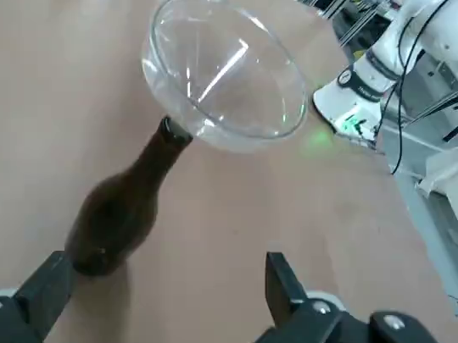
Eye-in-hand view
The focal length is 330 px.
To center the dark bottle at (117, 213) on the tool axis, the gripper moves 2.7 inches left and 1.5 inches down.
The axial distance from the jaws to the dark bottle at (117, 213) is 7.0 inches.
